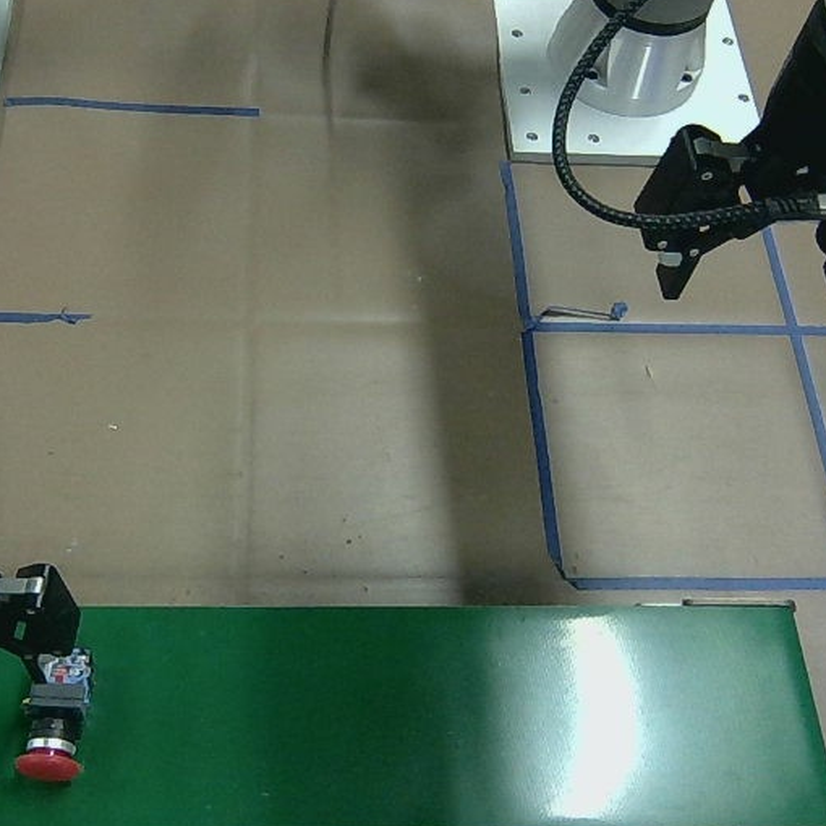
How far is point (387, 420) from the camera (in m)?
0.93
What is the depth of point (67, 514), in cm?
87.4
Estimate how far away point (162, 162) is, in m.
1.05
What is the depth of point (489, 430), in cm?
93.3
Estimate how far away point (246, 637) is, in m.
0.76
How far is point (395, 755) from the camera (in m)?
0.73
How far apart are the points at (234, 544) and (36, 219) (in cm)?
36.8
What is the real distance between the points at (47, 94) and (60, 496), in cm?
42.8
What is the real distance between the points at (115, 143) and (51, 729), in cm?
57.8
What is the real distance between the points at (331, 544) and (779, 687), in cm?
33.5
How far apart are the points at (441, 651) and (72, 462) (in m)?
0.34
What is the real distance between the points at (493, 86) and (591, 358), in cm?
31.8
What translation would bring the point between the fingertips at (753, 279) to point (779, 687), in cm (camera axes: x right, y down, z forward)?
8.2, 25.6, 17.3
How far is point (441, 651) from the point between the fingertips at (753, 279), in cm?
32.5
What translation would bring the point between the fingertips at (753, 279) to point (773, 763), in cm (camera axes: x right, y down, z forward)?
6.7, 29.9, 14.5
